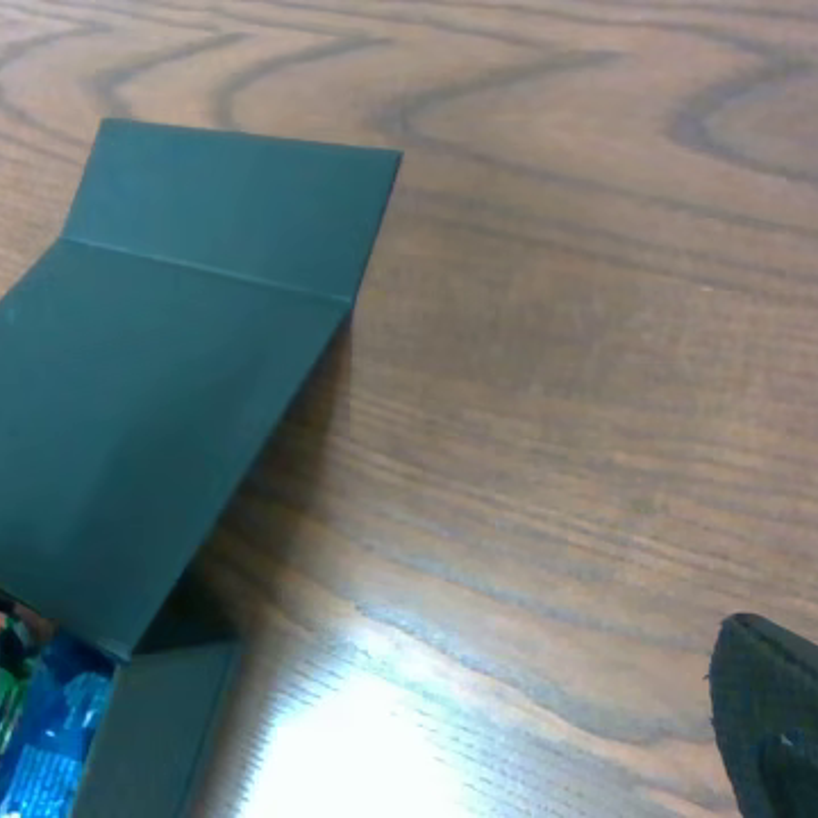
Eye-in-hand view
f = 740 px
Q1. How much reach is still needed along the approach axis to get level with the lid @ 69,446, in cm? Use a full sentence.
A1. Only counting the approach direction, the lid @ 69,446 is forward of the fingertip plane by 22.8 centimeters.

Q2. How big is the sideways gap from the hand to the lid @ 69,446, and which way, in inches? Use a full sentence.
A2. To line the gripper up with the lid @ 69,446, it needs to move 5.0 inches to the left.

